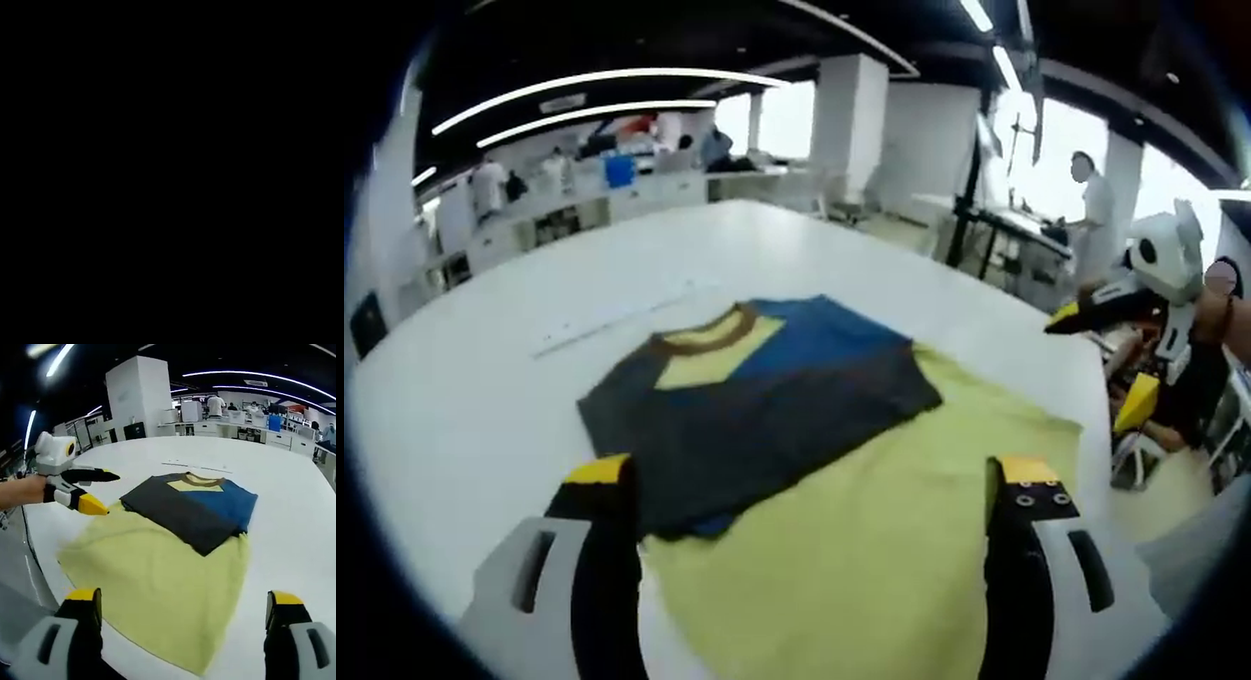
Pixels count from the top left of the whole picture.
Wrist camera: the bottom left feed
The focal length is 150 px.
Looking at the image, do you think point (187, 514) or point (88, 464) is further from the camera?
point (88, 464)

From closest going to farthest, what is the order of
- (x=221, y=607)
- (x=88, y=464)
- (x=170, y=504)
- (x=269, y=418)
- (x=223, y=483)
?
1. (x=221, y=607)
2. (x=170, y=504)
3. (x=223, y=483)
4. (x=88, y=464)
5. (x=269, y=418)

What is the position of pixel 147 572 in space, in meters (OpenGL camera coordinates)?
(-0.034, -0.096, -0.219)

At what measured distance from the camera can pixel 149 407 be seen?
235.4 centimetres

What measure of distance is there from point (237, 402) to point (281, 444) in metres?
4.793

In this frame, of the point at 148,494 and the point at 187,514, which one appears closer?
the point at 187,514

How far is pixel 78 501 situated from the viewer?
18.0cm

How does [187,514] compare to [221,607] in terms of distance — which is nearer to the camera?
[221,607]

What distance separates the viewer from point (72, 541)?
0.307 meters

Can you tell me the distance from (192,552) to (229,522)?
95 mm

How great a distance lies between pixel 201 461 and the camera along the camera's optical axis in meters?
0.558

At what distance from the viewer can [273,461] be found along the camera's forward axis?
20.55 inches

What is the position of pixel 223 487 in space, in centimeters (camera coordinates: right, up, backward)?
(14.6, 6.7, -37.3)

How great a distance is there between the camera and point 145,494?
401 millimetres

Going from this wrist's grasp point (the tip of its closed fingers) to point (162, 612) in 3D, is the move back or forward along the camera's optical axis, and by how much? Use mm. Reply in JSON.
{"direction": "forward", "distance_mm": 43}

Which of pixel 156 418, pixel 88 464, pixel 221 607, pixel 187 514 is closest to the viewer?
pixel 221 607

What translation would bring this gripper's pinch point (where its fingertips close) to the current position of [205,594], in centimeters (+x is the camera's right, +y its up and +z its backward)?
(2.9, -4.9, -5.4)

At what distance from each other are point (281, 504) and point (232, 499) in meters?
0.136

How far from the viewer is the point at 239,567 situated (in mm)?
196

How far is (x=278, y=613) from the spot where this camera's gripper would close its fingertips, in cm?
8.1

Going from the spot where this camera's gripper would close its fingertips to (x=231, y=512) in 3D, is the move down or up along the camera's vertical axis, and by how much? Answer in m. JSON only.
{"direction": "up", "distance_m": 0.065}

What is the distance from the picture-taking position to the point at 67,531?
34.4 centimetres

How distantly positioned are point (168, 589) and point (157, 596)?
20mm

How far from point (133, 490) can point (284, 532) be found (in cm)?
40.8

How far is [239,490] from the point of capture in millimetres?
353

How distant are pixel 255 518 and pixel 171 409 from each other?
2700 mm

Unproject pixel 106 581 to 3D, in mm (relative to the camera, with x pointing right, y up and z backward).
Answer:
(-106, -114, -215)
